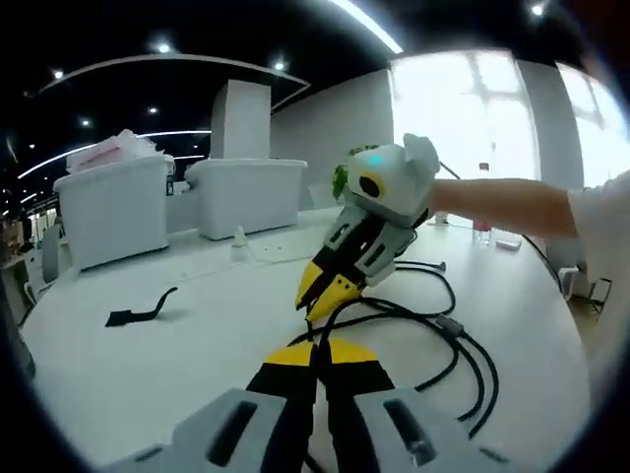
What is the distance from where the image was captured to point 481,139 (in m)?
1.492

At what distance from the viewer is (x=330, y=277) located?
0.687 ft

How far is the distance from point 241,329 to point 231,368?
57mm

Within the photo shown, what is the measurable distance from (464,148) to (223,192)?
2.276 m

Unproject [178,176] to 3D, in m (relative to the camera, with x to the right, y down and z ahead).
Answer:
(-3.629, -1.603, 4.160)

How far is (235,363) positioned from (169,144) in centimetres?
573.7

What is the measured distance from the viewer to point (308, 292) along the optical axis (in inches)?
7.93

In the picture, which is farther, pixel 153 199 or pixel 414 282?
pixel 153 199

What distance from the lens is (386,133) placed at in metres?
2.260

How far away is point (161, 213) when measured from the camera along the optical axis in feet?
1.524

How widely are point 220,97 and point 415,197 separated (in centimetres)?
333.1

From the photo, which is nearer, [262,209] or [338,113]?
[262,209]

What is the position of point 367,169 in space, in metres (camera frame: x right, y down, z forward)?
(0.039, -0.061, 0.169)

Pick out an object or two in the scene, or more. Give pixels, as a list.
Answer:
- black Velcro strap (125, 317)
- black cable (445, 333)
- white worktop (148, 365)

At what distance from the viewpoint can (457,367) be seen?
12.6 centimetres

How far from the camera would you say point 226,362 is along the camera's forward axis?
14.8 centimetres

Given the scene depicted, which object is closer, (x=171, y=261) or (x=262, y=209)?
(x=171, y=261)

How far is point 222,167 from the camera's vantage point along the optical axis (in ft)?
1.703
